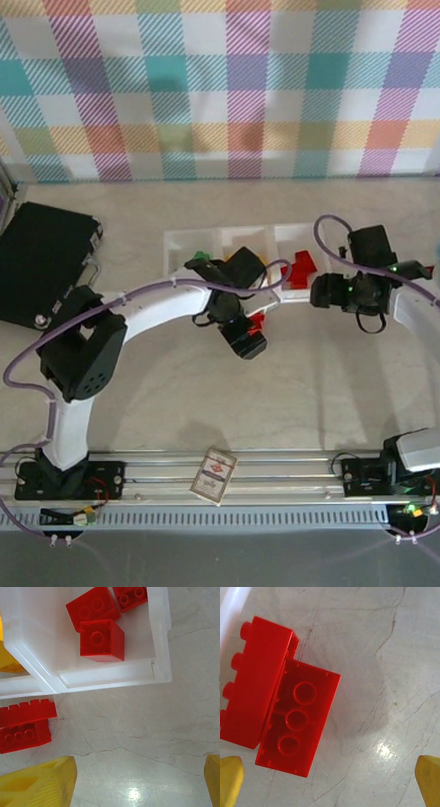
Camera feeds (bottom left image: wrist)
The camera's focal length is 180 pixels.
Is it the yellow lego @ (2, 655) or the end container @ (159, 642) that's closer to the gripper fingers?
[a] the yellow lego [b] the end container
b
